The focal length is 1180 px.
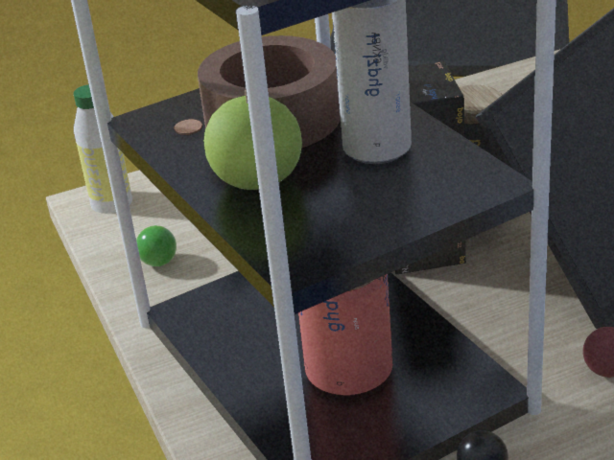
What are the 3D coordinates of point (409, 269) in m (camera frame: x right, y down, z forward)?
(0.099, 0.039, 1.145)

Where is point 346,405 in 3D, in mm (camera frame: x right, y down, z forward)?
(33, 145, 976)

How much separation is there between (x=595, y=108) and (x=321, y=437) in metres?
0.41

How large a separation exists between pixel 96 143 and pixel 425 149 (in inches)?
17.65

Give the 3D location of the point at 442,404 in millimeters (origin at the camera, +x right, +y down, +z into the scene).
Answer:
(111, 143, 967)

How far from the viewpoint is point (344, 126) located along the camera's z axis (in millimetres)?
892

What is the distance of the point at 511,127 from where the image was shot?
1.03m

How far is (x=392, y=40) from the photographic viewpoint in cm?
84.1

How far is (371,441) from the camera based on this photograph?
36.99 inches

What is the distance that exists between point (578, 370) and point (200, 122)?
15.17 inches

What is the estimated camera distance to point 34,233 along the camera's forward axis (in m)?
2.58

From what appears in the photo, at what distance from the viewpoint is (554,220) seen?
103.2cm

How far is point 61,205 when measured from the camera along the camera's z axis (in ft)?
4.28

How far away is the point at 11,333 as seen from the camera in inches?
90.49

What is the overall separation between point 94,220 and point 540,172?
1.925 ft

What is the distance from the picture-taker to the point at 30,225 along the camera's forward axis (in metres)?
2.61

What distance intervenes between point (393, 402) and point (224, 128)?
0.28m

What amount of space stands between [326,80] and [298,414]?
0.26 metres
